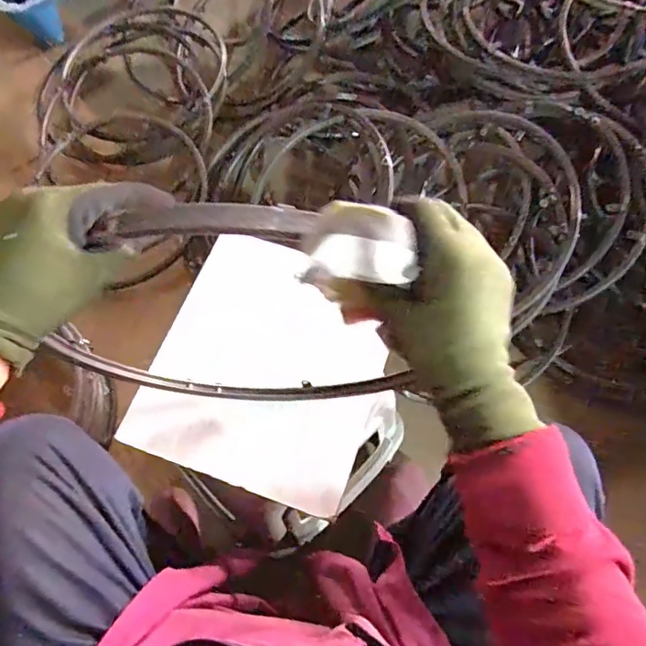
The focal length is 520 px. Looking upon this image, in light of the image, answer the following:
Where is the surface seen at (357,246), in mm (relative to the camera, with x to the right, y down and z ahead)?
(19, -41, 282)

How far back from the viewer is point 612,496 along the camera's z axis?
3.300 ft

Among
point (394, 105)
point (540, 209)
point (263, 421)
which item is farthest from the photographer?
point (394, 105)

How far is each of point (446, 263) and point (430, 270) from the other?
0.010m

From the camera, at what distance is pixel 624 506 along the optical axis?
0.986 metres

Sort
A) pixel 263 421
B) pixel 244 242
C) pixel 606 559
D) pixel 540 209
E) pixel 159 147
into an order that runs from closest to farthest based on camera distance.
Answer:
pixel 606 559 → pixel 263 421 → pixel 244 242 → pixel 540 209 → pixel 159 147

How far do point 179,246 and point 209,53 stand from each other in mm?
587

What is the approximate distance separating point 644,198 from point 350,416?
2.093 ft

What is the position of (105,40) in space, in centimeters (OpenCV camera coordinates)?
(-53.9, -70.1, 129.3)

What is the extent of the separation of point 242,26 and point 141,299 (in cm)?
85.4

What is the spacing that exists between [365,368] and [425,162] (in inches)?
19.90

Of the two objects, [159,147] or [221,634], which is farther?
[159,147]

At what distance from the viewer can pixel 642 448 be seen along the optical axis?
0.954 m

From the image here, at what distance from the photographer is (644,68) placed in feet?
3.133

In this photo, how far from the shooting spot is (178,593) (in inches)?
19.70

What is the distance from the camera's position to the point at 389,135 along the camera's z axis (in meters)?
1.019

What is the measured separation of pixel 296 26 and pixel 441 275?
1.248 metres

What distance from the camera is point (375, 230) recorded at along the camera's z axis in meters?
0.285

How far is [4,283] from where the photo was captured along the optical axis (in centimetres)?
28.5

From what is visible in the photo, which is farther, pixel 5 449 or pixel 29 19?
pixel 29 19

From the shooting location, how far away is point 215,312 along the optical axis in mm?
724

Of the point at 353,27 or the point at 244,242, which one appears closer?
the point at 244,242

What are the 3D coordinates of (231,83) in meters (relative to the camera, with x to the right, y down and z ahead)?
(-0.220, -0.578, 1.258)
